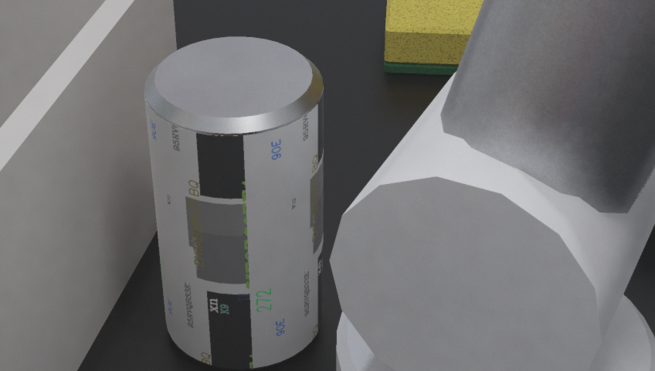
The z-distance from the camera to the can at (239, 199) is forty-five centimetres.
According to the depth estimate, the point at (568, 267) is thirty-eight centimetres from the camera.
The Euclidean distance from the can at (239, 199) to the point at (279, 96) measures four centimetres.
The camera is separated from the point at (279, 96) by forty-five centimetres.
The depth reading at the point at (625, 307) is forty-nine centimetres.
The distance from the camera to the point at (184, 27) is seventy-four centimetres.
